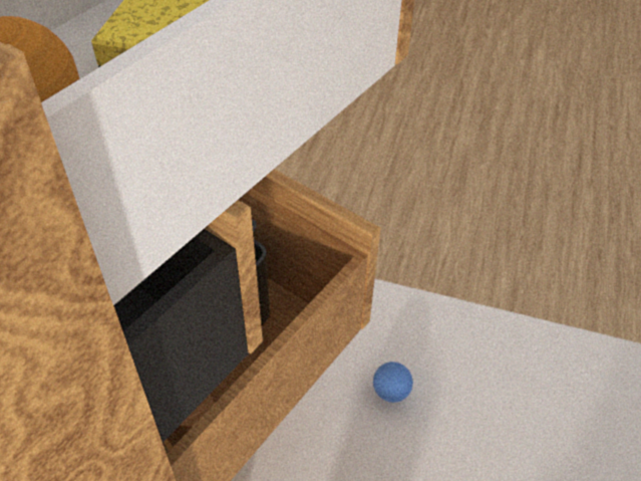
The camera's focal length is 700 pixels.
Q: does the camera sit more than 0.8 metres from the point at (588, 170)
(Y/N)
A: Y
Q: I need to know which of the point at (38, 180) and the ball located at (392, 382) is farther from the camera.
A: the ball located at (392, 382)
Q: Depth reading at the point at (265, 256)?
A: 0.587 metres
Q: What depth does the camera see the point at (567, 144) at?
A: 2.026 metres
